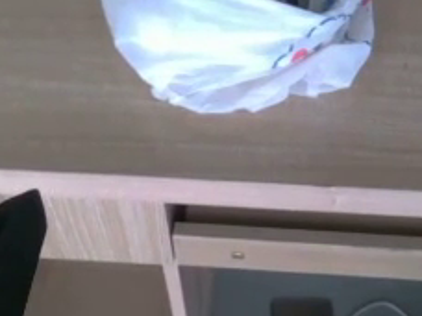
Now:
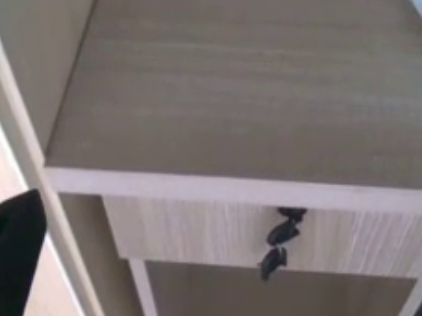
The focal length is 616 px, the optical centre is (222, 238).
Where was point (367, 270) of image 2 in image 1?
[92, 255]
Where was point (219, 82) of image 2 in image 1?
out of view
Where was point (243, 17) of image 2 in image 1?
out of view
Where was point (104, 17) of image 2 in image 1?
out of view
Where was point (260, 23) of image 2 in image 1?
out of view
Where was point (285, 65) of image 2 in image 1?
out of view
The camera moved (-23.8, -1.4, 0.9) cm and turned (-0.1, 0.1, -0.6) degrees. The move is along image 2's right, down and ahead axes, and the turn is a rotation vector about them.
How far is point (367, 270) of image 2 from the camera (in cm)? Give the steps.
Same point in image 1: (92, 255)
Lens distortion: small
Without the rotation = (92, 255) rotated by (0.1, -0.1, 0.6) degrees = (91, 253)
Disparity in x = 91 - 367 = -276 px
Pixels from centre = 91 - 222 = -131 px
Depth = (focal length * move right - pixels from centre * move ahead) / disparity = (616 * (-23.8) - (-131) * 0.9) / (-276) = (-14660.8 - (-117.9)) / (-276) = -14542.9 / (-276) = 52.7 cm
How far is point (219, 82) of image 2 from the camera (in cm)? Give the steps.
Same point in image 1: out of view, so can't triangulate
Estimated depth ~ 45.7 cm
